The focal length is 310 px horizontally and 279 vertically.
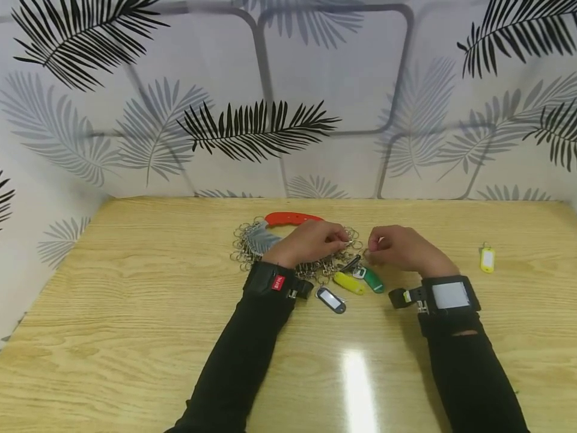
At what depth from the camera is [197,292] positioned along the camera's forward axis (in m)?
0.55

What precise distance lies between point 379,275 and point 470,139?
0.31m

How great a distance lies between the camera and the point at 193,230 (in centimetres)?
64.2

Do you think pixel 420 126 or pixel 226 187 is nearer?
pixel 420 126

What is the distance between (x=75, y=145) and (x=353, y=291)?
21.67 inches

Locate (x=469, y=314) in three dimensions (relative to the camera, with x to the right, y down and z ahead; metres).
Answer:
(0.221, 0.133, 0.363)

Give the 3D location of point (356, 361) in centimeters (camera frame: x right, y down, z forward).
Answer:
(9.8, 23.0, 43.9)

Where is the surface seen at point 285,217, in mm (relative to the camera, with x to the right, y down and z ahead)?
(-6, 3, 626)

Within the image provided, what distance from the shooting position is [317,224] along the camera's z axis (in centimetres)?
50.1

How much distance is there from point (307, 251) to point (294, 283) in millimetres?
56

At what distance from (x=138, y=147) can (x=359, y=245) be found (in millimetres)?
452

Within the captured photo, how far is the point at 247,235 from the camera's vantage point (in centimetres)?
58.9

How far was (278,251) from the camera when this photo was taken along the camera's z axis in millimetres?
450

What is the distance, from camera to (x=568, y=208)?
59.6 cm

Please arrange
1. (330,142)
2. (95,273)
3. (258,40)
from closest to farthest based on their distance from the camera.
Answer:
(258,40) → (330,142) → (95,273)

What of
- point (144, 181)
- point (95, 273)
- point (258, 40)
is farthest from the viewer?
point (144, 181)

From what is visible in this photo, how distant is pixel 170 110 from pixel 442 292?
0.49 meters

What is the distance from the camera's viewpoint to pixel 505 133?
517 mm

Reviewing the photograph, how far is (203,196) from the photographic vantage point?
0.71 metres

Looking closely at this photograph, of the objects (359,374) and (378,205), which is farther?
(378,205)

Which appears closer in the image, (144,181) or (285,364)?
(285,364)

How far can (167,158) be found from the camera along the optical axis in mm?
608

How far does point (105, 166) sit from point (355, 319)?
567 millimetres
